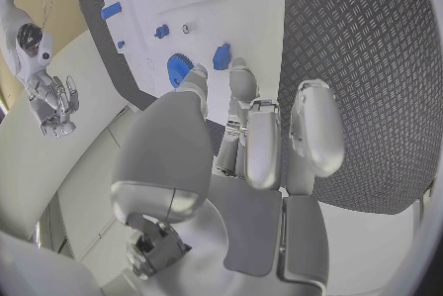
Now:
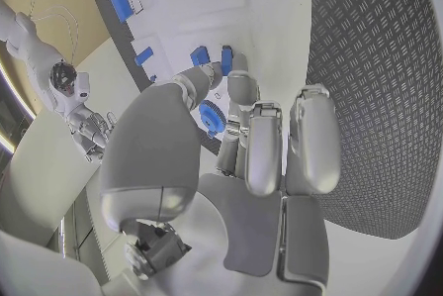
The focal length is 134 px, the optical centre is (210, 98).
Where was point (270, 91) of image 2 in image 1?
[246, 3]
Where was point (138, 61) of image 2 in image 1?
[104, 14]
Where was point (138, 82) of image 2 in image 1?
[109, 66]
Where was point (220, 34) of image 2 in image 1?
out of view
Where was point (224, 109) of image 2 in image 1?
[194, 57]
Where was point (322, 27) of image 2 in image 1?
out of view
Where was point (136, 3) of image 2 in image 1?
out of view
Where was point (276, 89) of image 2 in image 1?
out of view
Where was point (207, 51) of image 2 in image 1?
out of view
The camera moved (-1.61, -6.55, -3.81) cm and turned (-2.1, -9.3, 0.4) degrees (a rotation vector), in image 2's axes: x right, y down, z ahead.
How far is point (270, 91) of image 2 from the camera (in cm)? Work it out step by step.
In image 1: (246, 3)
Lens distortion: too large to triangulate
Depth by eye ~ 13.5 cm
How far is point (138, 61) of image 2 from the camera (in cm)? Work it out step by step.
In image 1: (104, 14)
Lens distortion: too large to triangulate
Depth by eye ~ 23.1 cm
